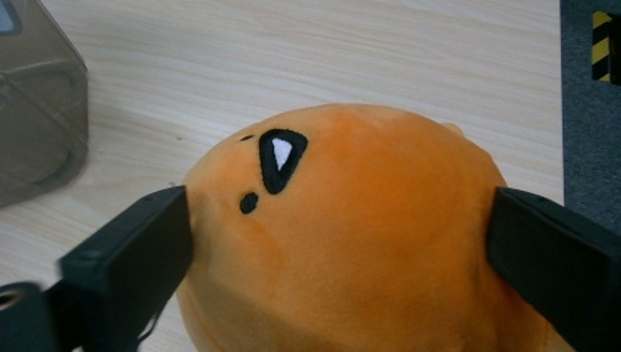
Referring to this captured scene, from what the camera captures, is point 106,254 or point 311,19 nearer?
point 106,254

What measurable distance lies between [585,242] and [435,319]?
0.111 ft

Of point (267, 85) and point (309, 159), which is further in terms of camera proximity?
point (267, 85)

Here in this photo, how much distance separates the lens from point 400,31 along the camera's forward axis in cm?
26.5

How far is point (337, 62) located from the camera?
0.252 metres

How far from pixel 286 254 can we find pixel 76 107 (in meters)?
0.221

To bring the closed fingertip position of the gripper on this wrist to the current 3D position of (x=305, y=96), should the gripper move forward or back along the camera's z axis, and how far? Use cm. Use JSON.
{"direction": "forward", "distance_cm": 12.5}

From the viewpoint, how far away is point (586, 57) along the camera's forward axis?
3.500 ft

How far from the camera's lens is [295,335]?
0.227ft

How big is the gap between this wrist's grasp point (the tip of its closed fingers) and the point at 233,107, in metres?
0.149

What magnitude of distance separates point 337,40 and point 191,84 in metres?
0.123

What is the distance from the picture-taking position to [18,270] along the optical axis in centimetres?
18.6

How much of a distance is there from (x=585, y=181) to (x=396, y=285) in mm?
1089

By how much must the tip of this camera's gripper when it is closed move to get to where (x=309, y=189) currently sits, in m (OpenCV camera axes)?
(-0.009, -0.003, -0.036)

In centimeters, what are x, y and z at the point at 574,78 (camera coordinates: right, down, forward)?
(86.3, -31.6, 102.9)

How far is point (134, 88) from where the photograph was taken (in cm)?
24.5

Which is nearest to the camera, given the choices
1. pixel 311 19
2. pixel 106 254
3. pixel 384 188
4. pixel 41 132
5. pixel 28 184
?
pixel 106 254

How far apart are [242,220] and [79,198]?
18.3 centimetres

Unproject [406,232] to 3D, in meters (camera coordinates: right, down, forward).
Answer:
(0.023, 0.013, 0.075)

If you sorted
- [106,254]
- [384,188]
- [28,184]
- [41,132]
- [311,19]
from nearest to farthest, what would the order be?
[106,254] < [384,188] < [41,132] < [28,184] < [311,19]

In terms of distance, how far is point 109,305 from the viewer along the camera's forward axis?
0.055m

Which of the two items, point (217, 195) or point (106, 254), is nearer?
point (106, 254)

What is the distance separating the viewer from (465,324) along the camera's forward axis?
77mm

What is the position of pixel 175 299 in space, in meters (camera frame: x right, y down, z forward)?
(-0.074, 0.068, 0.175)

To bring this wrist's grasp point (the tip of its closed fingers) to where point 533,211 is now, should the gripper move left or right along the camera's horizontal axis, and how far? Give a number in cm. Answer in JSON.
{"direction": "right", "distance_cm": 4.2}

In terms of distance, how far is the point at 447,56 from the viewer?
0.251 meters
